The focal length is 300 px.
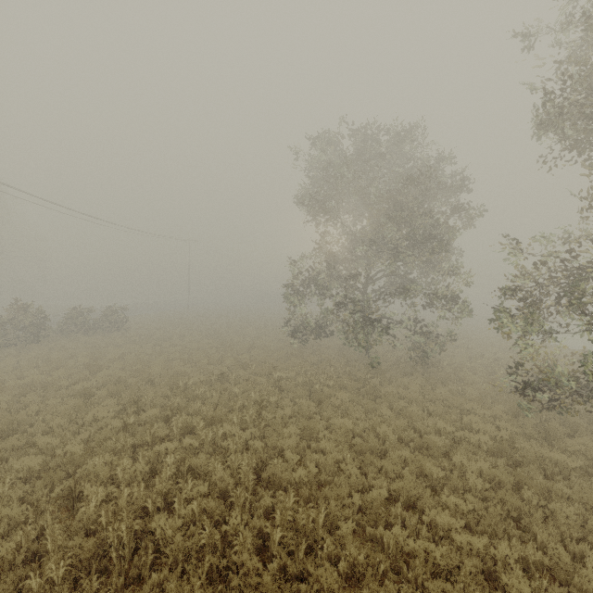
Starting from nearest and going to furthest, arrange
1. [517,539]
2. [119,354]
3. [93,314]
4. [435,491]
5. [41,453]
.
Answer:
[517,539] < [435,491] < [41,453] < [119,354] < [93,314]

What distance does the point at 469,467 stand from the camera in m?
7.96

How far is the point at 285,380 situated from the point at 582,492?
10.8 meters

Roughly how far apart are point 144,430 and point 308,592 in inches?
282

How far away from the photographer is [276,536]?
5.55 meters

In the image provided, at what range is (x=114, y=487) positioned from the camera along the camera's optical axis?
7.05 m

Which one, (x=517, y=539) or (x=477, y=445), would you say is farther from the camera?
(x=477, y=445)

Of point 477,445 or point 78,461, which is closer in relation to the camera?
point 78,461

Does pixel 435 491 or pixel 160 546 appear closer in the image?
pixel 160 546

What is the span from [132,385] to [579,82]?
17758 mm

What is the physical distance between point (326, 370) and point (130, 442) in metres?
10.5

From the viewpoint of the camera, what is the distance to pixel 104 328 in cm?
2861

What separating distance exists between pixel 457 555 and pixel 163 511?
580cm

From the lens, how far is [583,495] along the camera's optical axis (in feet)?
22.7

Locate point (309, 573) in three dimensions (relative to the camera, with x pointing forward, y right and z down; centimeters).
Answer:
(517, 22, 482)

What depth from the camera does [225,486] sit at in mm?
7199

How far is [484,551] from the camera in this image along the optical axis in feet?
17.6

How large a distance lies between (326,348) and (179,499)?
15.7 metres

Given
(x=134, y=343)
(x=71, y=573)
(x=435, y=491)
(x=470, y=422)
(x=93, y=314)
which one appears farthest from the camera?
(x=93, y=314)

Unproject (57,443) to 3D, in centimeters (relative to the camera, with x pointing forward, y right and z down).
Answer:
(853, -686, 423)

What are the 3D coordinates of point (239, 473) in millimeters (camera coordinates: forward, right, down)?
(7801, -1499, 4644)
